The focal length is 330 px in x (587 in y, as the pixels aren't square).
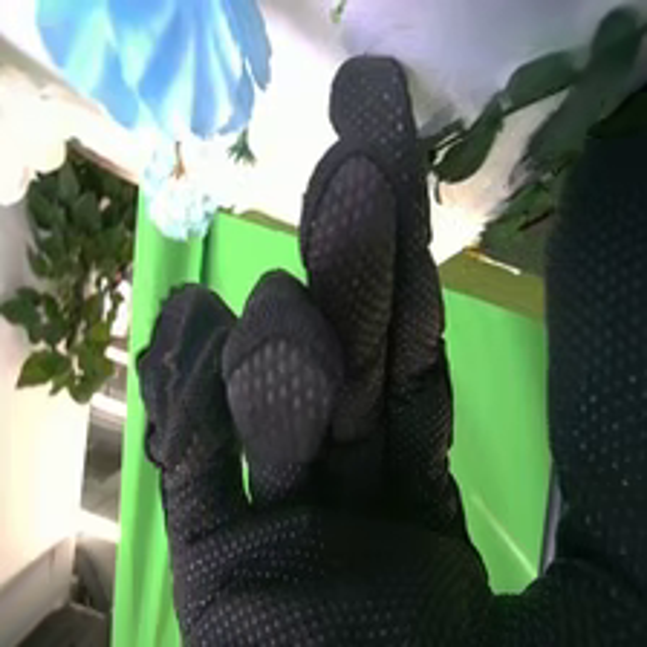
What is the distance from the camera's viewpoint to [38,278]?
2.576 metres

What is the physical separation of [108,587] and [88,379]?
142.9cm

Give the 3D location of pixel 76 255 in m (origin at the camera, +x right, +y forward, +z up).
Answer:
(-2.071, 2.676, 0.307)

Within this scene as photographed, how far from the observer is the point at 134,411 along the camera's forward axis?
4.175 ft

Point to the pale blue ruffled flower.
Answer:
(160, 59)

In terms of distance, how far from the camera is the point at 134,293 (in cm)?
124.2

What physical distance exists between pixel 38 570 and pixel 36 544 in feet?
0.546

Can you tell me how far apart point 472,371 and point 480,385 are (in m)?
0.041

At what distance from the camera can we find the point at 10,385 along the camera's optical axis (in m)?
2.509

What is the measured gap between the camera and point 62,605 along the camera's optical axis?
3.177 m

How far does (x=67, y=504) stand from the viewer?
319.1cm

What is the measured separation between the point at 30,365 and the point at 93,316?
1.525ft

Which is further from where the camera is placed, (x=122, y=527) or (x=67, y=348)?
(x=67, y=348)

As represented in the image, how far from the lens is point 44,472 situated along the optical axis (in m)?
2.888

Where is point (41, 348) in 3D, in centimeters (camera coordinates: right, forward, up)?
(-228.6, 259.4, -12.0)

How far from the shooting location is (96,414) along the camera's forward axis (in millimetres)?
3991

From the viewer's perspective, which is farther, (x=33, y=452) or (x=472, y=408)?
(x=33, y=452)

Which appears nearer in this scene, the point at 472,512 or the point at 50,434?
the point at 472,512
